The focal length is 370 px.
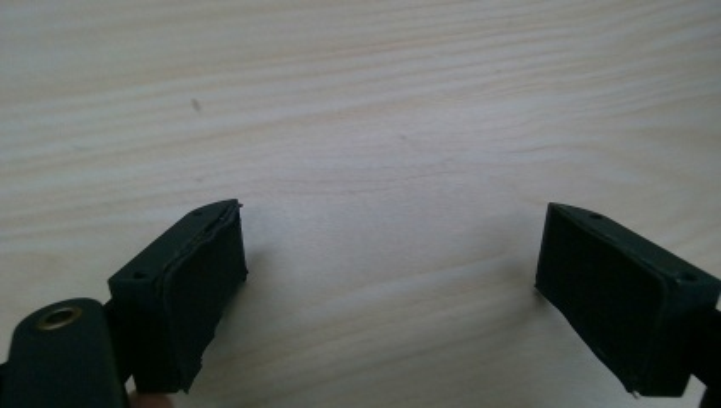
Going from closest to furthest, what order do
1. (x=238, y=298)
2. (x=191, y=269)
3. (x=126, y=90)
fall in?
1. (x=191, y=269)
2. (x=238, y=298)
3. (x=126, y=90)

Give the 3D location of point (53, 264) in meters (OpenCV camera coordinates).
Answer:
(-0.085, 0.017, 0.102)

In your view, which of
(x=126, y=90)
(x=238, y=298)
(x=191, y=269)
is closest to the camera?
(x=191, y=269)

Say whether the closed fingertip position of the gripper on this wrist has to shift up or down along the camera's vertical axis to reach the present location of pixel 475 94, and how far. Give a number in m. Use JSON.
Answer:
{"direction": "up", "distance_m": 0.047}

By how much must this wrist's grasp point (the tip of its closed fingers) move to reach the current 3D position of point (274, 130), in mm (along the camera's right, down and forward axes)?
(-38, -32, 8)

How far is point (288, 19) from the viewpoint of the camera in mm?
143

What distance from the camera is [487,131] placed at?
0.12 m

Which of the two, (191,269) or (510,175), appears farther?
(510,175)

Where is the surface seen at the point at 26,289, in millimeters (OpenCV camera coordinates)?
(-90, 23, 99)

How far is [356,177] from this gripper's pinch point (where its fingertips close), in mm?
19

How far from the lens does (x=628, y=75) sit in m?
0.14

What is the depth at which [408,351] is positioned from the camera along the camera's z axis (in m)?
0.10

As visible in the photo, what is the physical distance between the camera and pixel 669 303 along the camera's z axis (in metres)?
0.06

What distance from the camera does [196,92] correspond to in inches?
4.97

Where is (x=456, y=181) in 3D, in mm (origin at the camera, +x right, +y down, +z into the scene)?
(30, -7, 116)

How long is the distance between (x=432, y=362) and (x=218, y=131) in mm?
95

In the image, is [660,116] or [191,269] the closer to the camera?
[191,269]

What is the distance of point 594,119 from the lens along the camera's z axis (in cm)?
12.8

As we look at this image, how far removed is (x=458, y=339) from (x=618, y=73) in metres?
0.12

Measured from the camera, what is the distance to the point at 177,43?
135 millimetres

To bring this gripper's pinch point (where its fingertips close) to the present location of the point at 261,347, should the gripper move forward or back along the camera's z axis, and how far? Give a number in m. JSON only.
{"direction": "back", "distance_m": 0.019}

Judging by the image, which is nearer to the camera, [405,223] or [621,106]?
[405,223]

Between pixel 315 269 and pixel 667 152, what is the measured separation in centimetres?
12.4

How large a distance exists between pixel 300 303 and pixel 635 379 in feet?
0.24

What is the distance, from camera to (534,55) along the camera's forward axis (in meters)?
0.14

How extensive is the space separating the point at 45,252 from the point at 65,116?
0.05m
